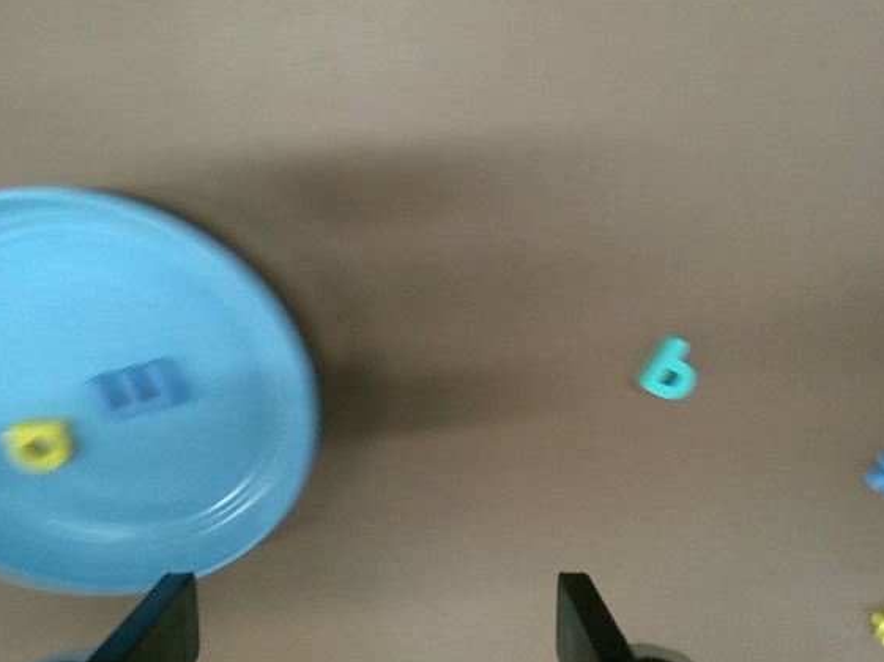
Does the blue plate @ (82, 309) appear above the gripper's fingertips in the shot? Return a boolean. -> True.
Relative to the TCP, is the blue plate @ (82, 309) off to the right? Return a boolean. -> false
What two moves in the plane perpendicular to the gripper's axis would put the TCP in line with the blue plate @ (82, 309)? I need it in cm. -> Left: 13.9 centimeters, up: 7.3 centimeters.
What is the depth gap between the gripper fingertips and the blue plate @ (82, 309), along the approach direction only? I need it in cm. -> Roughly 11.2 centimeters.
